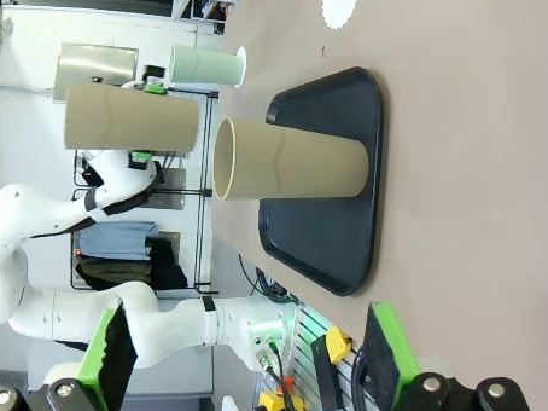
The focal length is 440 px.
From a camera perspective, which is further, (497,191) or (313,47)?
(313,47)

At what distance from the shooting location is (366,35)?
1.579 feet

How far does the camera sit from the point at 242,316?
3.189 feet

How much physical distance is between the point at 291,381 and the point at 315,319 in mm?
168

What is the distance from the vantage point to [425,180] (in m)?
0.39

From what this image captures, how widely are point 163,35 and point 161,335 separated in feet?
12.44

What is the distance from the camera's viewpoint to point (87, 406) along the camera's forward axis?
96 mm

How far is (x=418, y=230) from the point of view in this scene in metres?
0.40

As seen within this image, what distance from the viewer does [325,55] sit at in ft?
1.90

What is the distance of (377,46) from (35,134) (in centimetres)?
405.4

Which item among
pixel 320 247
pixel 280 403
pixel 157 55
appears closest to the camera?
pixel 320 247

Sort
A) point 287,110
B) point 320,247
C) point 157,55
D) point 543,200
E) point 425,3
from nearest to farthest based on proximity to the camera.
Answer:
point 543,200 → point 425,3 → point 320,247 → point 287,110 → point 157,55

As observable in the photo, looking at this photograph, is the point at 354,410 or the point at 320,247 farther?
the point at 354,410

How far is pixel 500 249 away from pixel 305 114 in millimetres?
385

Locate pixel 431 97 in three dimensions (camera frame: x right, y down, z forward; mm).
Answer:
(147, -99, 381)

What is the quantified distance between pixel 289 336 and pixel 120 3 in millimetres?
4168

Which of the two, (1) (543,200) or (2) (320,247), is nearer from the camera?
(1) (543,200)

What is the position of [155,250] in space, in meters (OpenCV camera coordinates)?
(-1.138, 0.440, 4.092)

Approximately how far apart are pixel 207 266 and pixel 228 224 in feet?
11.51

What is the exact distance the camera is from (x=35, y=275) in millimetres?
3803

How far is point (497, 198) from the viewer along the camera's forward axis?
30.8 cm

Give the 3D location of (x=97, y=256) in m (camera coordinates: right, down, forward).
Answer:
(-1.560, 0.464, 3.650)

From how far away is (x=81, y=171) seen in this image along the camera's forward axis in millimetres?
3805
